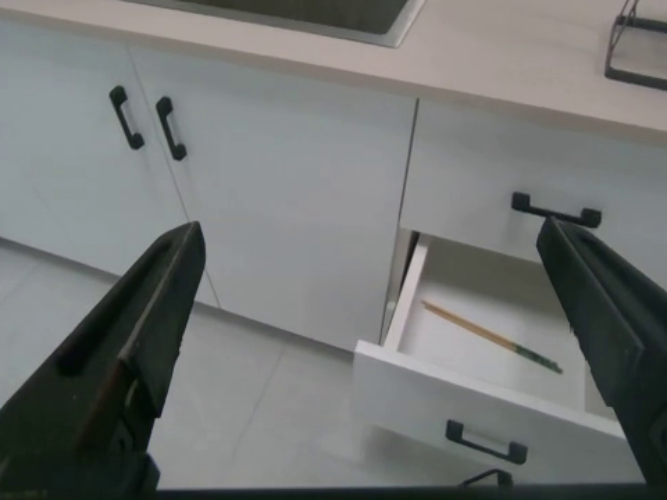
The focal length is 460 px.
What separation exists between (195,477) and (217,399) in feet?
0.55

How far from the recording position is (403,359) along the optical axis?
1.768 feet

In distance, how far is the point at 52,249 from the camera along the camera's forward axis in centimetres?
113.6

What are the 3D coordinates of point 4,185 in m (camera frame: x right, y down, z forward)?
(-0.696, -0.137, 0.977)

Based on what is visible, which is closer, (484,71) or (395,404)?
(484,71)

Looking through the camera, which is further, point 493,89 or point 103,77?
point 103,77

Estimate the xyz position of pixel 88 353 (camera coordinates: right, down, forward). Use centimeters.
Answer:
(-4.5, 1.9, 8.3)

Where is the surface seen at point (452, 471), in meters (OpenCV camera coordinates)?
(0.249, 0.467, 0.958)

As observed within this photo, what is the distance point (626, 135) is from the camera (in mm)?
448

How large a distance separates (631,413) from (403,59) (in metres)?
0.49

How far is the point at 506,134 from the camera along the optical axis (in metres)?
0.51

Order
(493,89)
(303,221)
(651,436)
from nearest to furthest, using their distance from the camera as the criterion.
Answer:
(651,436), (493,89), (303,221)

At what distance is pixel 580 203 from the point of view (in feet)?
1.77

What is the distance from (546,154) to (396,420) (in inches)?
15.88

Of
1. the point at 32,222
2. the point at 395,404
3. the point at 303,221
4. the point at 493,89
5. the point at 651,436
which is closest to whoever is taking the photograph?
the point at 651,436

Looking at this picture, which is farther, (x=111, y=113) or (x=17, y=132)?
(x=17, y=132)

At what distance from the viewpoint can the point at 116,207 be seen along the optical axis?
2.920ft

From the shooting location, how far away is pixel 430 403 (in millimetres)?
576

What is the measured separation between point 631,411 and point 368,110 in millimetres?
492

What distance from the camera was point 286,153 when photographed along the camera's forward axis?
638mm

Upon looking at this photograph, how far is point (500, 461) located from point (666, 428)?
59.9 cm

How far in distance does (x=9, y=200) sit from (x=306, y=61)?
86.1 cm

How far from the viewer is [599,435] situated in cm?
50.0
